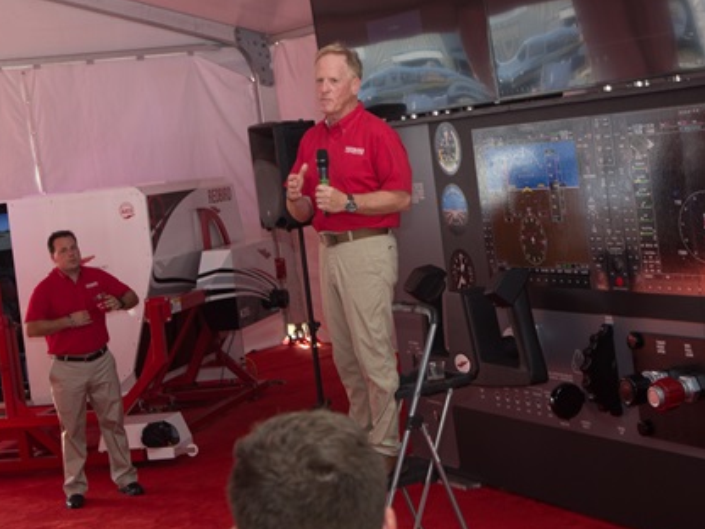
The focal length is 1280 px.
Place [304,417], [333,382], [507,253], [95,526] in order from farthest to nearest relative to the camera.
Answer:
[333,382]
[95,526]
[507,253]
[304,417]

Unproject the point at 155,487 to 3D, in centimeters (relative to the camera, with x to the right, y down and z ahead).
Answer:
(-124, 140, 815)

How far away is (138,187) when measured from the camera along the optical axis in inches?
389

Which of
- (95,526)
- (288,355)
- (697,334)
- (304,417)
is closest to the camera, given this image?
(304,417)

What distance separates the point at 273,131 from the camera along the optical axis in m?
7.53

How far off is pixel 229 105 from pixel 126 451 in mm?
5418

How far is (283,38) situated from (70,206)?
132 inches

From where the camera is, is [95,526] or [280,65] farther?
[280,65]

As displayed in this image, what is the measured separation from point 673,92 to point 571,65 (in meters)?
0.66

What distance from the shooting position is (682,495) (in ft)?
18.0

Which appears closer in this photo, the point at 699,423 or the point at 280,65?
the point at 699,423

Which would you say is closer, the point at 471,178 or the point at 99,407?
the point at 471,178

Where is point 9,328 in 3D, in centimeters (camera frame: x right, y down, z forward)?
(-234, 44, 895)

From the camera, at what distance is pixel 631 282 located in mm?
5517

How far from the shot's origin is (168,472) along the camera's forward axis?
8529 millimetres

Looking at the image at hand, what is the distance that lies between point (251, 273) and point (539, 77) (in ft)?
17.3

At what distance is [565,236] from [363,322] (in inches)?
40.3

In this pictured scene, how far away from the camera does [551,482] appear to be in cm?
635

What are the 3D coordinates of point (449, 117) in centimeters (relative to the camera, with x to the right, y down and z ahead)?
(50, -75, 654)

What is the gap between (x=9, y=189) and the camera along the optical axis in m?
12.0

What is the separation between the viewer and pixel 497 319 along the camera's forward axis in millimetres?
6075

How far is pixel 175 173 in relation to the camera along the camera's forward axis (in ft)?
41.8

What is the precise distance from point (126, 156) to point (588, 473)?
24.9ft
